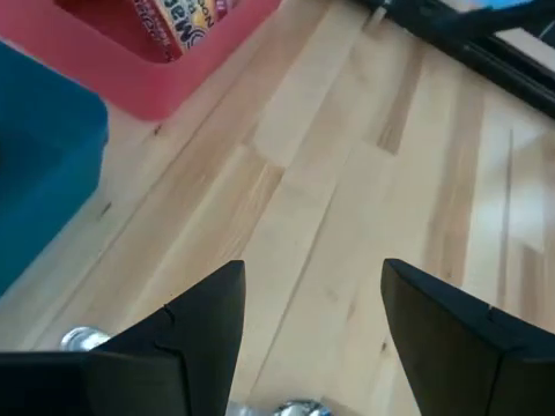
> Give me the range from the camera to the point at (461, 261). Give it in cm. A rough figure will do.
About 32 centimetres
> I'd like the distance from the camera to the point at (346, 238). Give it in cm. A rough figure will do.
About 30 centimetres
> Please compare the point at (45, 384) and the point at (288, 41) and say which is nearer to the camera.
The point at (45, 384)
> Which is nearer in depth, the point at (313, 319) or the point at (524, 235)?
The point at (313, 319)
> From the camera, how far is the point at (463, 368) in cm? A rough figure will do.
About 7 centimetres
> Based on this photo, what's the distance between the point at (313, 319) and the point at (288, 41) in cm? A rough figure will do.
About 29 centimetres
